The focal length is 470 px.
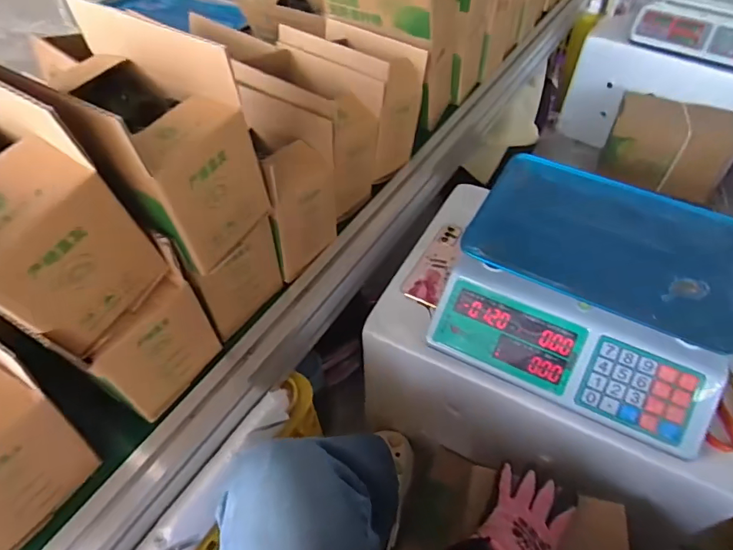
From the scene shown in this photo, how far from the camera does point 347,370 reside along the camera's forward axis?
36.26 inches

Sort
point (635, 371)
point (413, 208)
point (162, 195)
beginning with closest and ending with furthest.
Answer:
point (162, 195)
point (635, 371)
point (413, 208)

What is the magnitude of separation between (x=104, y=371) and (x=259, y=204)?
20.1 cm

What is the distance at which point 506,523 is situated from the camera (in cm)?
49.2

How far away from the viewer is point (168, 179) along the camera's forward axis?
0.368 metres

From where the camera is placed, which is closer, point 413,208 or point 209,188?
point 209,188

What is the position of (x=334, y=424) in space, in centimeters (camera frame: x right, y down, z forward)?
(-6.0, 29.2, 92.8)

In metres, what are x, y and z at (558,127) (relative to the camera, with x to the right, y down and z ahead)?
(0.584, -0.448, 1.386)

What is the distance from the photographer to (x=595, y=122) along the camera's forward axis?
1281mm

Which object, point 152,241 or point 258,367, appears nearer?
point 152,241

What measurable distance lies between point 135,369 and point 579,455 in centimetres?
53.2

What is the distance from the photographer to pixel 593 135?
4.258ft

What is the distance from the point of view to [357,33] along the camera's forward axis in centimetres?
71.0

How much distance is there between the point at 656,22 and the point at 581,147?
36.5 cm

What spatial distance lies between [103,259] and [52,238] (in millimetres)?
45

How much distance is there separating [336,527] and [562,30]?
131.6cm

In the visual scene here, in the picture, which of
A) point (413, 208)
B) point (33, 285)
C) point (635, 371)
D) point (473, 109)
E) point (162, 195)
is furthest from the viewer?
point (473, 109)

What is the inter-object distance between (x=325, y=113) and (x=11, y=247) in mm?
335

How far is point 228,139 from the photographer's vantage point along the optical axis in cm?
40.6

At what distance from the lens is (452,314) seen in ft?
1.937

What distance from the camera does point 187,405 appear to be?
0.497 meters

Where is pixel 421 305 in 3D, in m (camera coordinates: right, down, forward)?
(0.077, 0.043, 0.651)

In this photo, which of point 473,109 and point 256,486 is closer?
point 256,486
